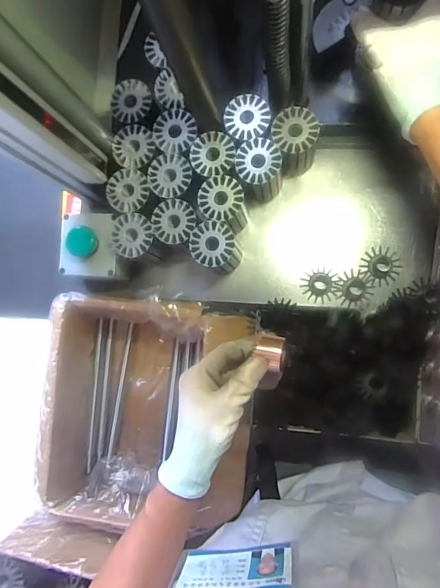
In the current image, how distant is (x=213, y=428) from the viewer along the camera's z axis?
0.407 metres

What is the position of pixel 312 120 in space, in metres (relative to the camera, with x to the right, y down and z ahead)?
(0.103, -0.194, 0.488)

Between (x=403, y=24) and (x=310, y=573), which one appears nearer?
(x=310, y=573)

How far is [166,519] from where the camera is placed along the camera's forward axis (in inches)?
16.39

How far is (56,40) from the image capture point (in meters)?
0.525

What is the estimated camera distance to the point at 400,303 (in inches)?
20.68

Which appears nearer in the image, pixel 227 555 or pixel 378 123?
pixel 227 555

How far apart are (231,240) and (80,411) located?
0.358 meters

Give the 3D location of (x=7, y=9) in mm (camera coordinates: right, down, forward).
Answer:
(-211, -281, 433)

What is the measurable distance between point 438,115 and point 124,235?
0.345 meters

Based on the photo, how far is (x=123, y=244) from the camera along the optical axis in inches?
20.42

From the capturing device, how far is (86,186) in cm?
51.0

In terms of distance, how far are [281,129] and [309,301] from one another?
211 millimetres

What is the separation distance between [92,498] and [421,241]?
533 mm

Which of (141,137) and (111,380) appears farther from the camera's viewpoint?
(111,380)

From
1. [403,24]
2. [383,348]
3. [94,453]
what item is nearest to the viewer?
[403,24]

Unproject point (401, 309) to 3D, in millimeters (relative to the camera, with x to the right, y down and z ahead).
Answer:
(212, 18, 510)

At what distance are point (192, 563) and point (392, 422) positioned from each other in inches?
12.73

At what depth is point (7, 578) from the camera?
0.540m

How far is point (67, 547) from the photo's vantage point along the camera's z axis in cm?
55.6

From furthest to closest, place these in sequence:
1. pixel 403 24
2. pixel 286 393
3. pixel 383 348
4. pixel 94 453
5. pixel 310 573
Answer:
1. pixel 94 453
2. pixel 286 393
3. pixel 383 348
4. pixel 403 24
5. pixel 310 573

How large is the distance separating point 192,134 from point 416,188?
0.282 meters

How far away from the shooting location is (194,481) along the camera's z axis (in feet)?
1.358
